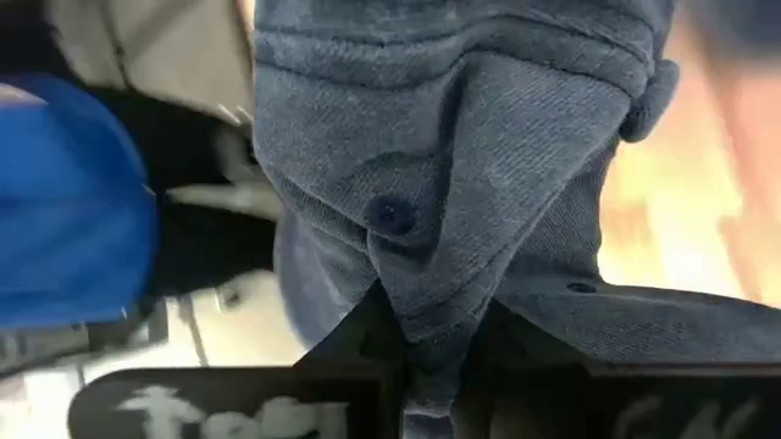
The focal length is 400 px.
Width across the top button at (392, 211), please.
Roughly 1.0cm
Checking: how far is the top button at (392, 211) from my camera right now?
Roughly 8.5cm
